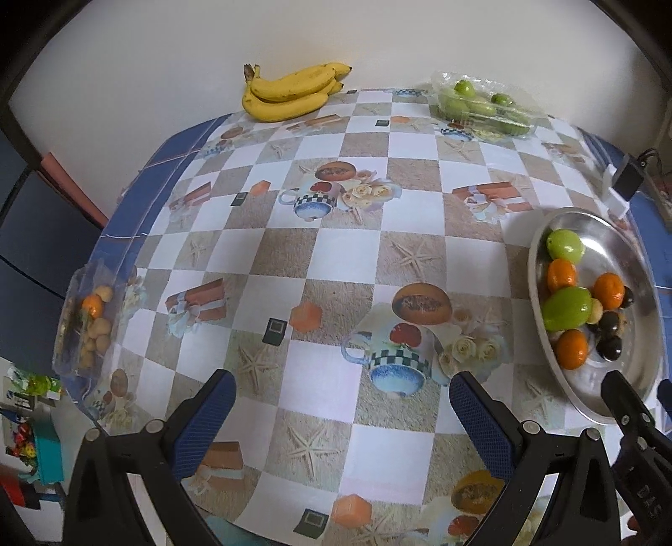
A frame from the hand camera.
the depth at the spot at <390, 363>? 20.0 centimeters.
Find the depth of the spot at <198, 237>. 30.4 centimeters.
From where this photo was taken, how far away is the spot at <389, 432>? 17.9 centimeters.
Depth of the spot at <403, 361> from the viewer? 19.9 centimeters.
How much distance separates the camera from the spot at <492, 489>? 13.6 centimeters.
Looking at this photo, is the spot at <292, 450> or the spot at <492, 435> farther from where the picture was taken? The spot at <292, 450>.
